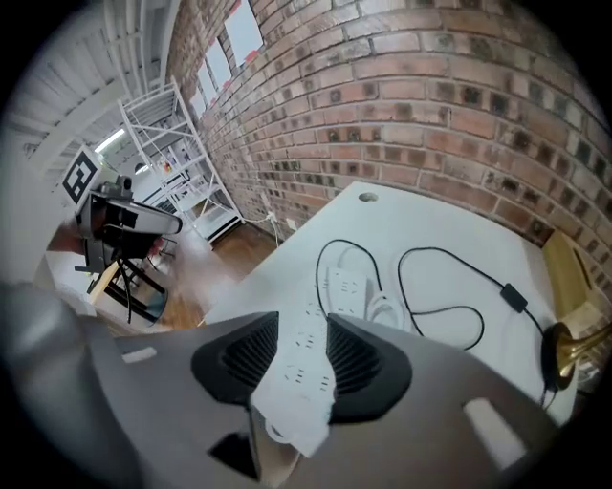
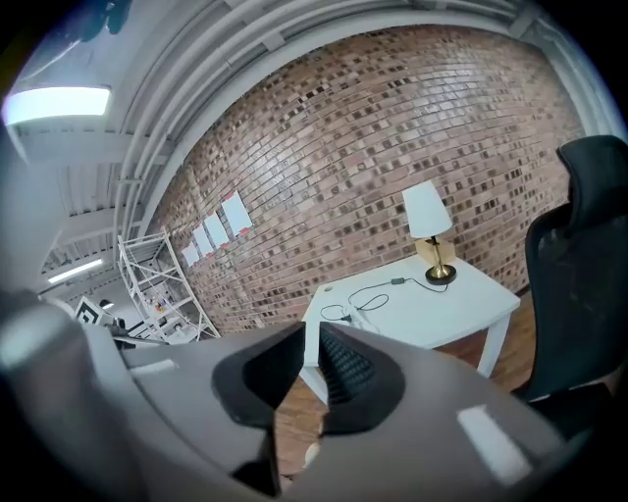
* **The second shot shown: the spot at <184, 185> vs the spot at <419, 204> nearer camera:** the spot at <419, 204>
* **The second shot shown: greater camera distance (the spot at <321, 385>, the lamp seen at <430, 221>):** the spot at <321, 385>
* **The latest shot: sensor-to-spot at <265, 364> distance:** 0.065 m
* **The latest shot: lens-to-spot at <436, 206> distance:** 0.400 m
